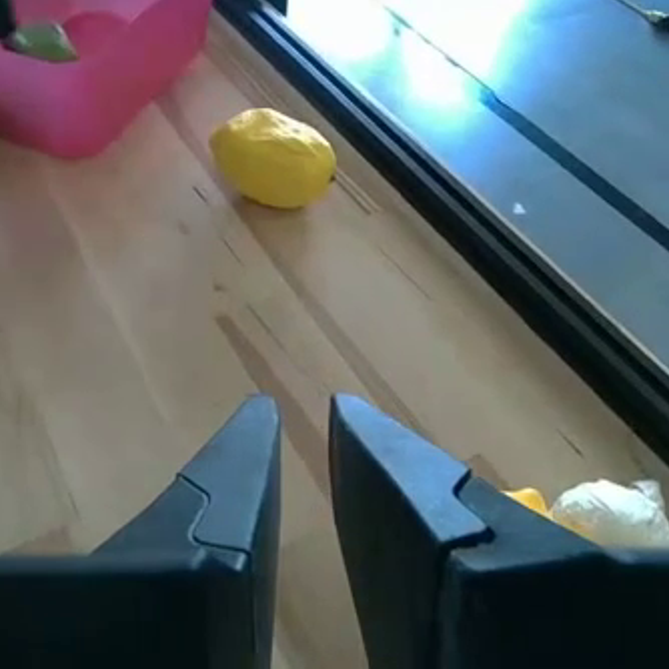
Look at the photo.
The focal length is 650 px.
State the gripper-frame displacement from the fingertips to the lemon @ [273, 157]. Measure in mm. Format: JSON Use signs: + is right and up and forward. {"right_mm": 0, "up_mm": 11, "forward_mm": 250}
